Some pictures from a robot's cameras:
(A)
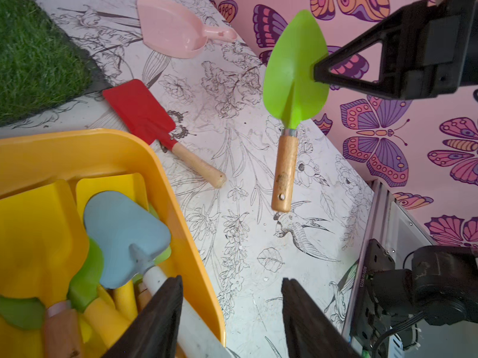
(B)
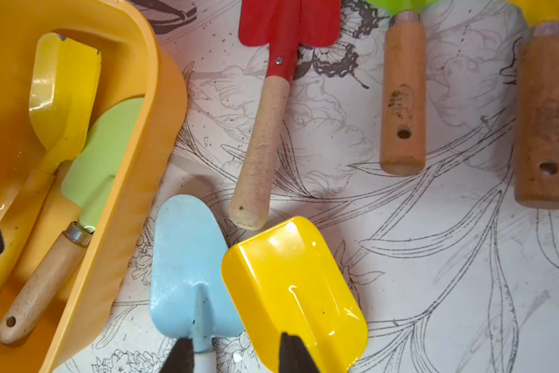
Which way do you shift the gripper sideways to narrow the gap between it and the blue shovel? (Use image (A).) Left.
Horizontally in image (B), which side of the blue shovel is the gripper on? Right.
